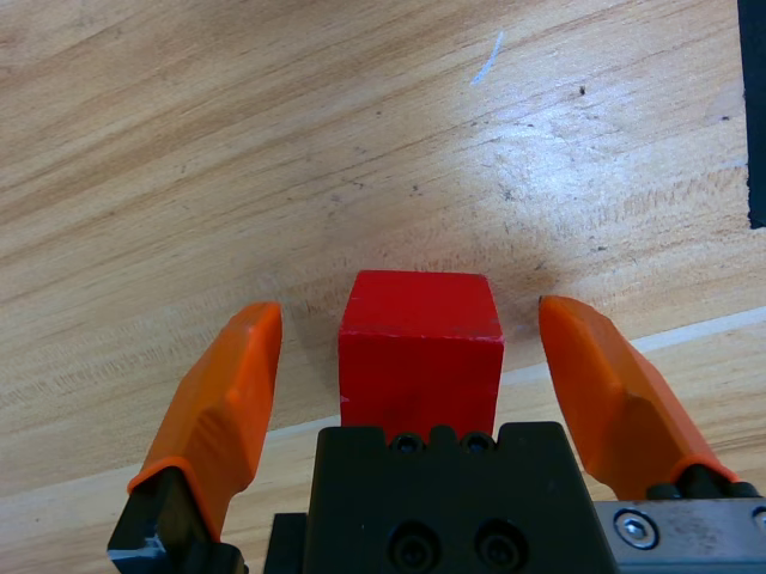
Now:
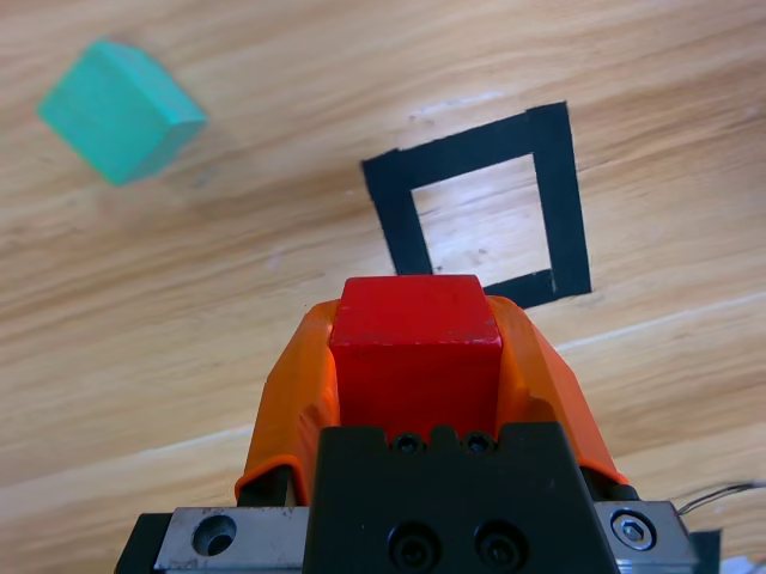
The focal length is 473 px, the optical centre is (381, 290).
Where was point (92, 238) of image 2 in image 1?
[141, 45]
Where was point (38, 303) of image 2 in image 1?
[61, 184]
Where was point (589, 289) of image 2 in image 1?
out of view
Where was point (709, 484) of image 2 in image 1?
out of view
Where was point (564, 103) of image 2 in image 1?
out of view
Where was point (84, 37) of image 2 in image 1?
out of view
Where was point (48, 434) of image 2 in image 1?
[99, 410]
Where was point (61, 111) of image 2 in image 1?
out of view
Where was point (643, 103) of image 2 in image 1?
out of view
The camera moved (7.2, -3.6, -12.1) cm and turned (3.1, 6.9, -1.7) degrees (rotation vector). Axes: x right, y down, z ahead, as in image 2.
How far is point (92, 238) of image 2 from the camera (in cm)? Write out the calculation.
Same point in image 1: (141, 45)
Lens distortion: small
Corrected for the turn = (141, 45) rotated by (-3.1, -6.9, 1.7) degrees = (80, 53)
Parallax in y = 53 - 238 = -185 px
Pixels from centre = 53 - 290 = -237 px
Depth = (focal length * move down - pixels from centre * move ahead) / parallax = (473 * (-3.6) - (-237) * (-12.1)) / (-185) = (-1702.8 - 2867.7) / (-185) = -4570.5 / (-185) = 24.7 cm
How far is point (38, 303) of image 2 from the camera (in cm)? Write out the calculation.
Same point in image 1: (61, 184)
Lens distortion: small
Corrected for the turn = (61, 184) rotated by (-3.1, -6.9, 1.7) degrees = (-22, 191)
Parallax in y = 191 - 303 = -112 px
Pixels from centre = 191 - 290 = -99 px
Depth = (focal length * move down - pixels from centre * move ahead) / parallax = (473 * (-3.6) - (-99) * (-12.1)) / (-112) = (-1702.8 - 1197.9) / (-112) = -2900.7 / (-112) = 25.9 cm
